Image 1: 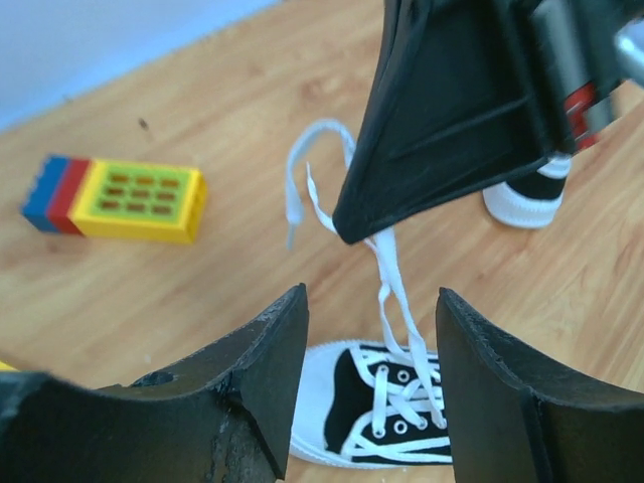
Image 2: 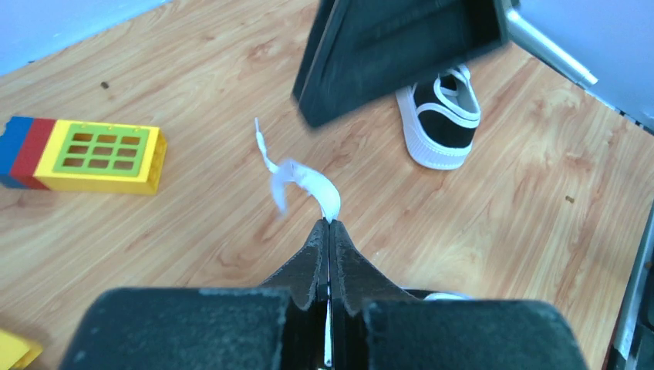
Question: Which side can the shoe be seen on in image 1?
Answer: Right

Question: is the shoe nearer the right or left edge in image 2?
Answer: Right

